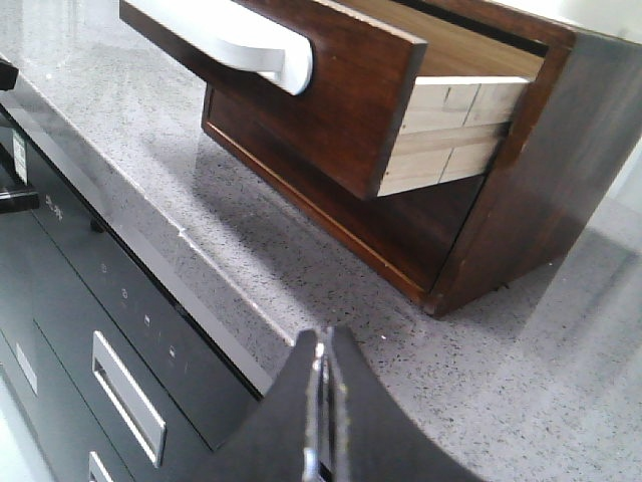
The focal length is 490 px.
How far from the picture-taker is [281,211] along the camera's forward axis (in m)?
0.440

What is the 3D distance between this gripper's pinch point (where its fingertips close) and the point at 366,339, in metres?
0.214

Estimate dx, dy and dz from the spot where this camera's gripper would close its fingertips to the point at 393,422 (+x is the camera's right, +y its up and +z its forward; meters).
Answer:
(0.010, 0.003, -0.042)

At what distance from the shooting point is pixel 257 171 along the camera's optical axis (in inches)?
19.03

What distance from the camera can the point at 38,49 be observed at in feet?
2.042

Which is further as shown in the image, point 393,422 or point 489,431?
point 489,431

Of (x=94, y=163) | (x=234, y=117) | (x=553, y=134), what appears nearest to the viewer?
(x=553, y=134)

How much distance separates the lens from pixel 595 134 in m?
0.364

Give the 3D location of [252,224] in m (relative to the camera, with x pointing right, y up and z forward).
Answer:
(-0.061, 0.005, 0.411)

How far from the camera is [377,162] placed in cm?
23.3

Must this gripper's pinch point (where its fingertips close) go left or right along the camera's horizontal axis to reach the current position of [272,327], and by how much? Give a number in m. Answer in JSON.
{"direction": "left", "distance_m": 0.035}

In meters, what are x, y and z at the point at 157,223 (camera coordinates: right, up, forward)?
(-0.136, 0.006, 0.402)

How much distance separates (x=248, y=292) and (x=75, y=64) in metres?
0.447

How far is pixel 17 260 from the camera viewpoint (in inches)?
30.96

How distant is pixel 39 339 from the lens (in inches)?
31.34

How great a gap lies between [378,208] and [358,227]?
0.093ft

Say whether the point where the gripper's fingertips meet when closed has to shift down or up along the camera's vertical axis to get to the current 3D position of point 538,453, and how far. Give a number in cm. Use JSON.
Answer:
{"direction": "down", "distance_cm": 9.5}

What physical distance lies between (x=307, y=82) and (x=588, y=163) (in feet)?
0.838

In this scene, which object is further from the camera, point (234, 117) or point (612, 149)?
point (234, 117)

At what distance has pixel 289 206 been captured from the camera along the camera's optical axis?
45.2 centimetres

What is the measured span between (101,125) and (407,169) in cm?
36.7

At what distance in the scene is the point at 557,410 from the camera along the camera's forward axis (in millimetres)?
316

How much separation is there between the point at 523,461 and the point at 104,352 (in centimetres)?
48.6

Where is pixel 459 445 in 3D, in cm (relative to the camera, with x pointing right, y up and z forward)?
(7.4, -11.8, 27.3)

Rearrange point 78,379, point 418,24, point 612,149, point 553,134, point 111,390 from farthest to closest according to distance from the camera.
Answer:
1. point 78,379
2. point 111,390
3. point 612,149
4. point 418,24
5. point 553,134

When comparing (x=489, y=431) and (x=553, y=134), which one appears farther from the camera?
(x=553, y=134)

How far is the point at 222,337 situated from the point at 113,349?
26.5cm
